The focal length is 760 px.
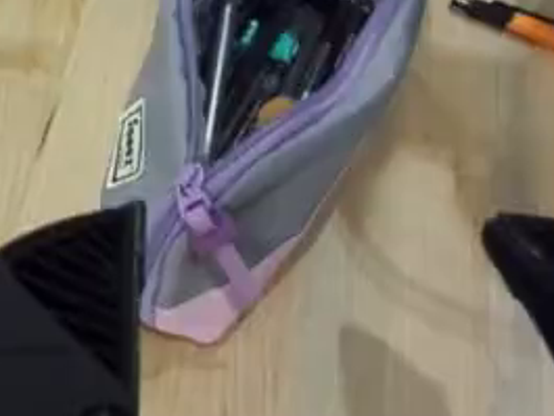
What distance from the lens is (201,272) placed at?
12.30 inches

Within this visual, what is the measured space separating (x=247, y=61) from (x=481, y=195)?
135mm

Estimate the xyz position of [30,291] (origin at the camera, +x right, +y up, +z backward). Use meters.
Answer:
(-0.043, -0.015, -0.128)

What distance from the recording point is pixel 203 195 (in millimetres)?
285

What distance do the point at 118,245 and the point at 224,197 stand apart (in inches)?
5.59

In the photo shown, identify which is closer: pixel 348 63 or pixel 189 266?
pixel 189 266

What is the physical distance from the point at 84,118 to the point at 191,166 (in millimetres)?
126

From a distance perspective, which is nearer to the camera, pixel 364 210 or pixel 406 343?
pixel 406 343

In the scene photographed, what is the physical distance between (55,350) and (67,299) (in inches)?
0.69

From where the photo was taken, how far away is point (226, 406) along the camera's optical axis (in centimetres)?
34.2

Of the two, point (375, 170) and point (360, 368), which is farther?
point (375, 170)

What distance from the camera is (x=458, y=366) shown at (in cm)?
36.8

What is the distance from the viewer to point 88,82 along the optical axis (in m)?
0.396

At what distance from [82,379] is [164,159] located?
19.7 cm

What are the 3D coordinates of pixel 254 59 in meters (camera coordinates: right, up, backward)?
(-0.012, 0.077, -0.395)

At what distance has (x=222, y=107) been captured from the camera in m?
0.372

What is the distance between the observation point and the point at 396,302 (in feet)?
1.232

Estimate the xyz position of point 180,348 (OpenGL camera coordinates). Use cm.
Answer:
(-4.4, -6.4, -34.8)

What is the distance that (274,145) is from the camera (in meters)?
0.297

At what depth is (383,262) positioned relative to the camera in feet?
1.255

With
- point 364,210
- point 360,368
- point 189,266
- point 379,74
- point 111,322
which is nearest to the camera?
point 111,322

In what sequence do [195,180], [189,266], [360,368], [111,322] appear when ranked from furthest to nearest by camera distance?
[360,368], [189,266], [195,180], [111,322]

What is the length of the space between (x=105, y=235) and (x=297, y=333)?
220mm
